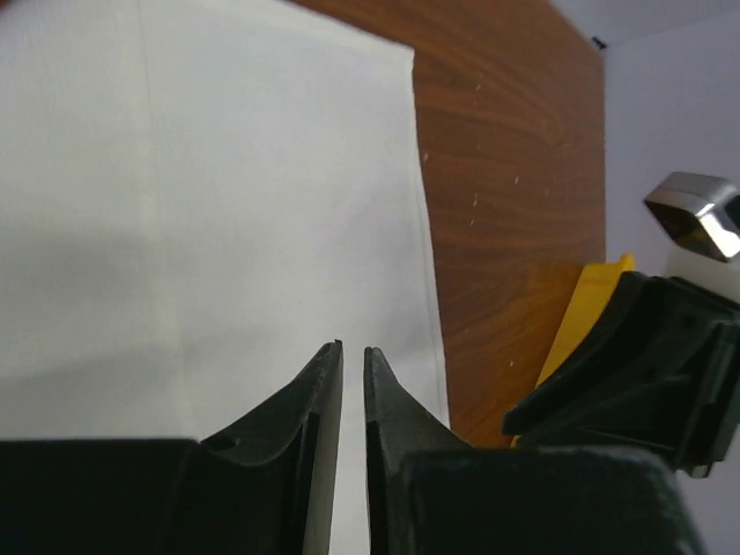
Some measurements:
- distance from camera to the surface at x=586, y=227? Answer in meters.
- Around 0.662 meters
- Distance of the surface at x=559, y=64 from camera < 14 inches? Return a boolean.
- False
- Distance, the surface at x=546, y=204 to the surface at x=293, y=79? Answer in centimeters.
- Around 38.4 centimeters
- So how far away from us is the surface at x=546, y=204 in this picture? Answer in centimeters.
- Around 54.2 centimeters
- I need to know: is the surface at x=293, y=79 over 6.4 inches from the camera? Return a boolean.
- True
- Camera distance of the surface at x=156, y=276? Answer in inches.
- Around 7.8 inches
